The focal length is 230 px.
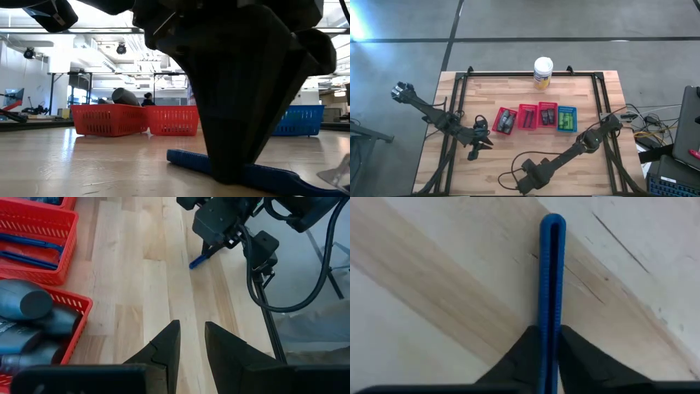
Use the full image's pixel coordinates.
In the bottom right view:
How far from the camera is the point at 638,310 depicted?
0.274ft

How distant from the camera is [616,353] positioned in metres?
0.09

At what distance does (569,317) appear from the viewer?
8.5 cm

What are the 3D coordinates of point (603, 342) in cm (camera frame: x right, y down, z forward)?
(3.1, 1.8, 8.7)

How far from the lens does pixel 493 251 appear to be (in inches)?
3.12

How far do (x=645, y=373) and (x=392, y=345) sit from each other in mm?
100

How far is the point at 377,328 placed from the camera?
0.09 meters

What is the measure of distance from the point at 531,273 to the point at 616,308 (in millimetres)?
34

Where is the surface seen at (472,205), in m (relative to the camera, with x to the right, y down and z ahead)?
(-0.017, -0.030, 0.076)

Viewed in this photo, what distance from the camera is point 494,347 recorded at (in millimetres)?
88

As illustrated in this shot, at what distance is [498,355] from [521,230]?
4.7 centimetres

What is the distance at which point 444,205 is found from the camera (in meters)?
0.08

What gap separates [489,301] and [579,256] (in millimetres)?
36

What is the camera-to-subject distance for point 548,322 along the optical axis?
3.30 inches

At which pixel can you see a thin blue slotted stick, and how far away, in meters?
(553, 265), 0.078 meters
